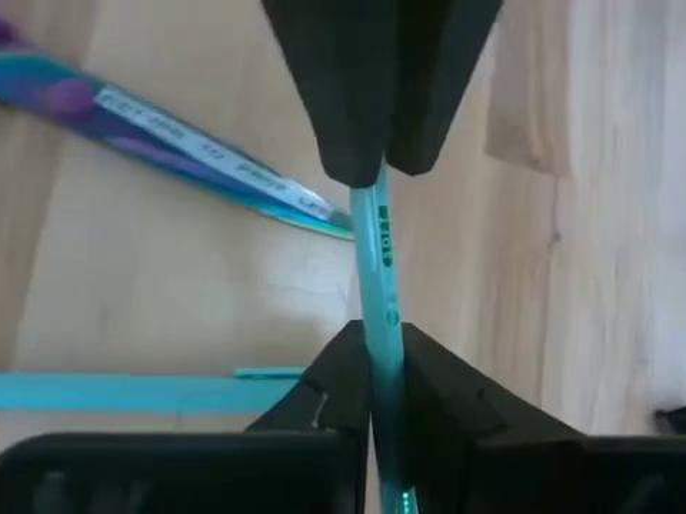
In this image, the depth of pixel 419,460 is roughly 0.08 m.
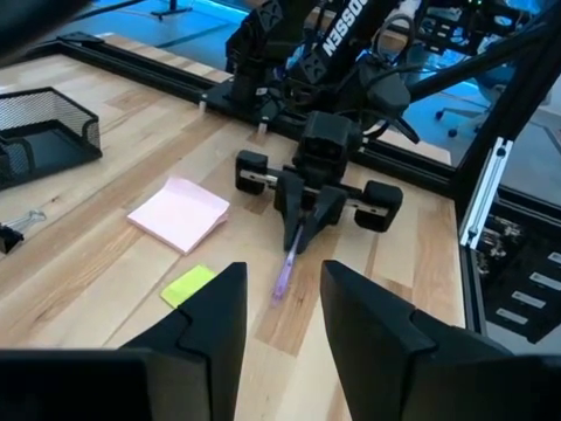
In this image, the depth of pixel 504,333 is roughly 0.66 m.
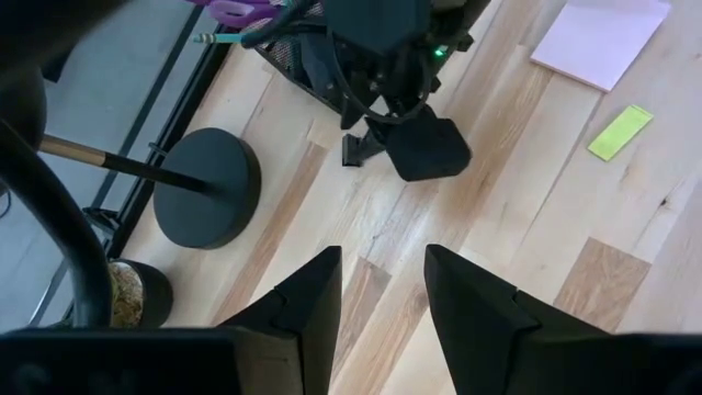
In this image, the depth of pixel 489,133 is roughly 0.34 m.
